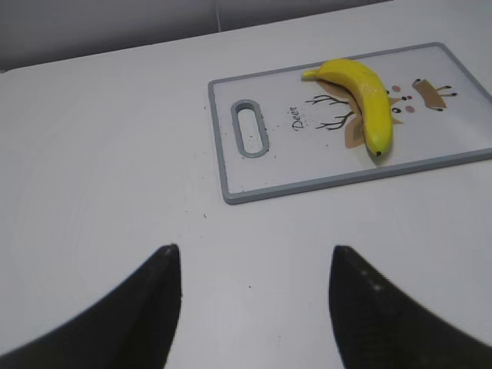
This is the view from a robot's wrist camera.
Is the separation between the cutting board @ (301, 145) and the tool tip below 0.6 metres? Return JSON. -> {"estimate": true}
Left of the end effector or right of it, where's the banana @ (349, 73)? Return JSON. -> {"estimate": "right"}
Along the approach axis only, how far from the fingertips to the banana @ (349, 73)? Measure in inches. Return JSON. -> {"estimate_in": 16.5}
